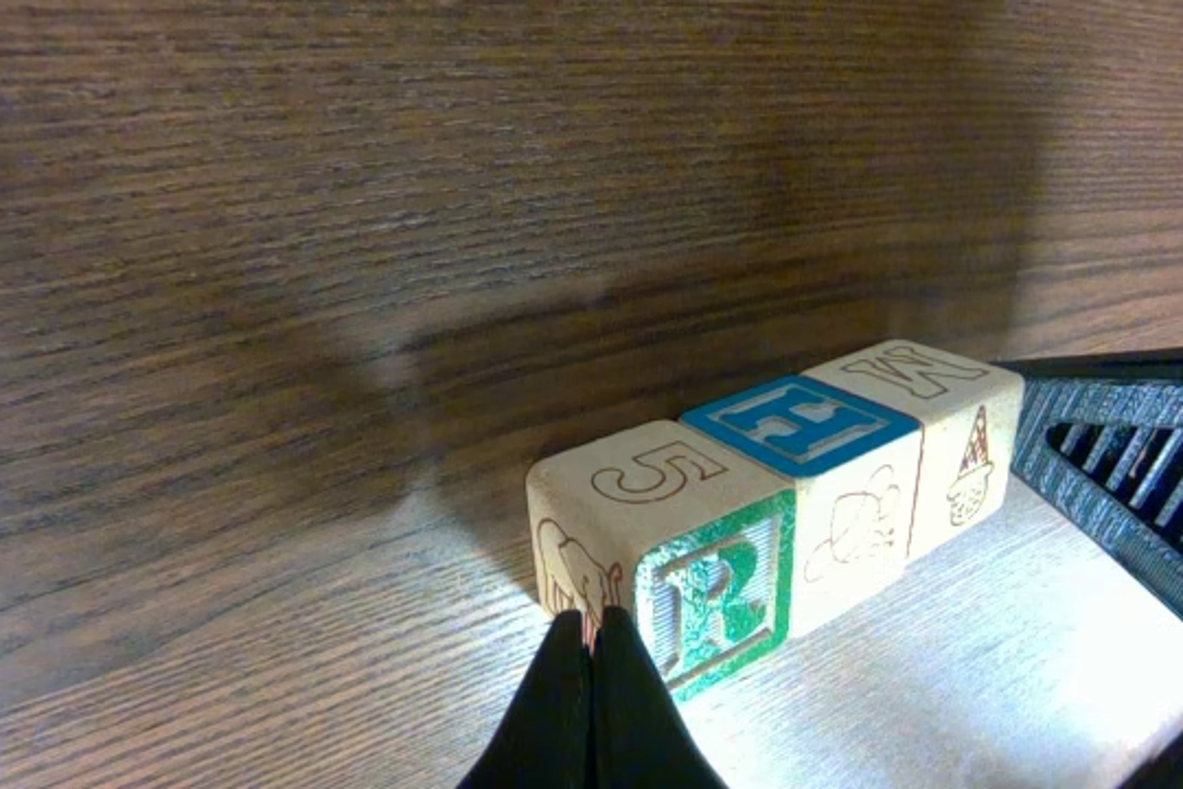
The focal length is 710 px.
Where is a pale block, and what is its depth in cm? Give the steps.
Position in the image: (962, 395)
Opposite edges: (894, 342), (990, 511)
Apparent span = √((990 − 894)² + (511 − 342)²) = 194 px
Physical span ≈ 3.8 cm
Distance = focal length × physical span ÷ apparent span = 710 × 3.8 ÷ 194 = 13.9 cm
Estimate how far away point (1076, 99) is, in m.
0.167
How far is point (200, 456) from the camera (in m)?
0.089
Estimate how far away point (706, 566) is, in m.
0.099
